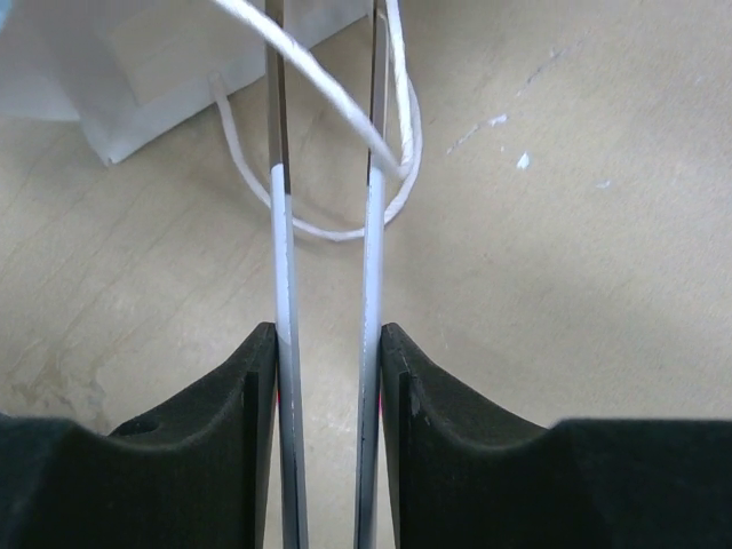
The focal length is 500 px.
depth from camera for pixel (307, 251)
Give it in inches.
approx. 9.1 inches
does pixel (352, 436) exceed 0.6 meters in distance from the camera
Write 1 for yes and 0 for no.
0
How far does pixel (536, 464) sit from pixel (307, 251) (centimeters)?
approx. 19.6 centimeters
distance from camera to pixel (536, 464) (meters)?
approx. 0.040 meters
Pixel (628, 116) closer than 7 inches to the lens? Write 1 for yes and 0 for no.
0
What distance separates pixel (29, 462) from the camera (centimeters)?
approx. 3.1 centimeters
